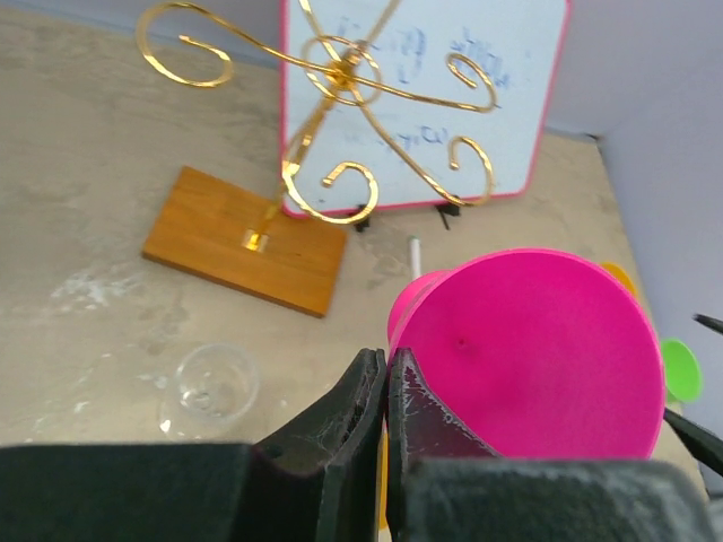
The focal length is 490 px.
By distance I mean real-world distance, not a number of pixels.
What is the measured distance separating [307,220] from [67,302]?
0.270 m

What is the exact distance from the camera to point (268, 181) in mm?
653

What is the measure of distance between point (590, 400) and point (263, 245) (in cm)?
48.5

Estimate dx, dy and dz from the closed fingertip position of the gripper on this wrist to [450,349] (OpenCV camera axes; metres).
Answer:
(0.026, 0.004, 0.039)

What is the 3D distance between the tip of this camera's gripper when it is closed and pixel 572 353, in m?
0.066

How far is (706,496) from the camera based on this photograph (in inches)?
29.12

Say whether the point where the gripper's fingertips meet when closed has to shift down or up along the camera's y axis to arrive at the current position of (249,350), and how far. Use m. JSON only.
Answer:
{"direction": "down", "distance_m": 0.063}

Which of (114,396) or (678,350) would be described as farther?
(678,350)

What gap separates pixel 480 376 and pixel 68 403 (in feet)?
1.462

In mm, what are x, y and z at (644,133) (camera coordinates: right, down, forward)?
(575, -280, 926)

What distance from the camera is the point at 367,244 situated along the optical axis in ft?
2.213

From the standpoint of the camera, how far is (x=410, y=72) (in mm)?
594

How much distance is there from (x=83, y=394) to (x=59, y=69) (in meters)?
0.381

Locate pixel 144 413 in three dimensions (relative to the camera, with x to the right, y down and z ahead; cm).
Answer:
(-21.3, 14.2, 50.3)

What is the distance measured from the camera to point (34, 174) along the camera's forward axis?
0.551 meters

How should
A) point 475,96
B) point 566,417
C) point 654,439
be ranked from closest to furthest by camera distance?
point 654,439 → point 566,417 → point 475,96

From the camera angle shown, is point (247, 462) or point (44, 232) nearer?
point (247, 462)

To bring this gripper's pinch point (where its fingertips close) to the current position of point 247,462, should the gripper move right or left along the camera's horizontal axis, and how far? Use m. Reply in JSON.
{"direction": "left", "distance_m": 0.017}

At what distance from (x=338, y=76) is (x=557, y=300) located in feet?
0.783

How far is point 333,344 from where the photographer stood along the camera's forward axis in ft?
1.977

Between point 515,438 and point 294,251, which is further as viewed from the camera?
point 294,251

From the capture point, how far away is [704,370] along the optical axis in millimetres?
798

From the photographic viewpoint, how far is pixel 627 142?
3.160 ft

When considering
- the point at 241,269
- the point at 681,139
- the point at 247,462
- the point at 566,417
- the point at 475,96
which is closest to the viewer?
the point at 247,462

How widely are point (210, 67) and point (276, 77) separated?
89 mm

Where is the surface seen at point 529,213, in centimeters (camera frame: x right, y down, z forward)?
(29.4, -10.0, 82.4)

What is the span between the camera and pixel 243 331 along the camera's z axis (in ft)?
1.866
